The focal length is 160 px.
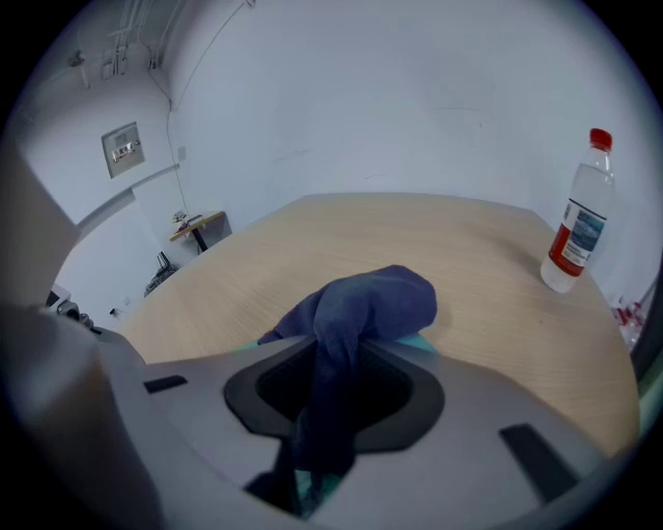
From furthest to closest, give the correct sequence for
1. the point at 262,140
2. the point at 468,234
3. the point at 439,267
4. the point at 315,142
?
the point at 262,140
the point at 315,142
the point at 468,234
the point at 439,267

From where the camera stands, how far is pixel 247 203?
1109mm

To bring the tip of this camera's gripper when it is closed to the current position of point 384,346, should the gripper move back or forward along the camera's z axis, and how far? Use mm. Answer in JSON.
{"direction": "back", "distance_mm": 23}

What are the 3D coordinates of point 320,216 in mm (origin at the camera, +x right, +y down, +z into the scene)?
(-41, -135, 460)

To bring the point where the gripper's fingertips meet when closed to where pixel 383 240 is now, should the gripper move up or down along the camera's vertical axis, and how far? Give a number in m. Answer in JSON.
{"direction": "up", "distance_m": 0.093}

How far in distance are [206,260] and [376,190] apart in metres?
0.66

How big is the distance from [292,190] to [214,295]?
74.2cm

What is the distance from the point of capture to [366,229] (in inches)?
13.38

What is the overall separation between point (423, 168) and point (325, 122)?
440mm

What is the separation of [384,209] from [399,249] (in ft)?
0.69

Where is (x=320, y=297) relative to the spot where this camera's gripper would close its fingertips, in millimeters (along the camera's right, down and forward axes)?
(-4, -25, 13)

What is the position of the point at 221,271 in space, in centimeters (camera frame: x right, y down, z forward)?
(-25.4, 2.3, 30.7)

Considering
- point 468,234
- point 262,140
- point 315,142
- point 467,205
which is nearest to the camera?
point 468,234

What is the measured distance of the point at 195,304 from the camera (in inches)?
9.03

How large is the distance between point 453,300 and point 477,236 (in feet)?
0.64

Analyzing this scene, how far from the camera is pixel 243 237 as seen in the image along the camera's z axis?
0.45 meters

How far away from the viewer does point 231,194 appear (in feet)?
3.79

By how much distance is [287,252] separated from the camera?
0.32m

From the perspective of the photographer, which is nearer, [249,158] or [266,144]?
[266,144]

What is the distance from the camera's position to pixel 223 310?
0.694 ft

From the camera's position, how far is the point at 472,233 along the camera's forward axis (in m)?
0.26

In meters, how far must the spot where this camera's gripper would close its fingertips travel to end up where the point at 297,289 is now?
0.13

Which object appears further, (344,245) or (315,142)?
(315,142)

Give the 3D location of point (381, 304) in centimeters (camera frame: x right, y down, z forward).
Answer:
(3.3, 3.0, 10.4)

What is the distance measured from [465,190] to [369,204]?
0.36 m

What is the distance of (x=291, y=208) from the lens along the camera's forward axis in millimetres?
604

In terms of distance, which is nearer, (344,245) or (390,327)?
(390,327)
